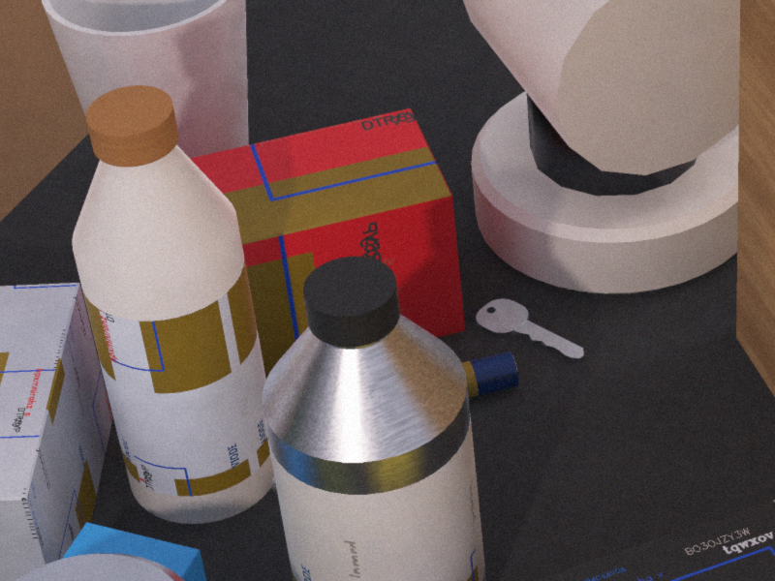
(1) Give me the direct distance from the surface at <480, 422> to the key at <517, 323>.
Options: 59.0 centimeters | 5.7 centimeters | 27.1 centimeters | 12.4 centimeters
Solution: 5.7 centimeters
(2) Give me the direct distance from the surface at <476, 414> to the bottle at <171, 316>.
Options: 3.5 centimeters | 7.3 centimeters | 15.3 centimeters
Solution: 15.3 centimeters
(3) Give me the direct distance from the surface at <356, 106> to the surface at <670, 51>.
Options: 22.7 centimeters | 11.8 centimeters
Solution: 22.7 centimeters
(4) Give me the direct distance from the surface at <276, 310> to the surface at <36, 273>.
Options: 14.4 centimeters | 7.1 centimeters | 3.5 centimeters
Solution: 14.4 centimeters
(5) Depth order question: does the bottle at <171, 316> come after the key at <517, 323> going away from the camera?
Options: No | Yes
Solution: No
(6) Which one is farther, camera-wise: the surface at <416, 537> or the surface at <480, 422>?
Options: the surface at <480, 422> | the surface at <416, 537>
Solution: the surface at <480, 422>
